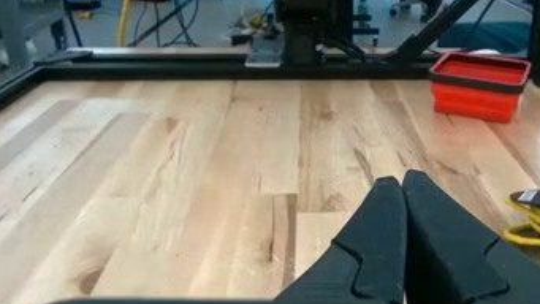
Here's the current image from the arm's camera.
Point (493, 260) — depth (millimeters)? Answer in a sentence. The depth of point (493, 260) is 65 mm.
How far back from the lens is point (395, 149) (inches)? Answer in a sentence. From where the picture was taken, point (395, 149) is about 21.5 in away.
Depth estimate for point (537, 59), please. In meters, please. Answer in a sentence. Point (537, 59) has a depth from the camera of 0.715 m.
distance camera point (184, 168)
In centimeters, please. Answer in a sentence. In camera coordinates, point (184, 168) has a depth of 53.0 cm.
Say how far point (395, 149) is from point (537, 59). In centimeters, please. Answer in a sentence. Going straight from point (395, 149) to point (537, 59) covers 34.6 cm.
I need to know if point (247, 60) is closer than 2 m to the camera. Yes
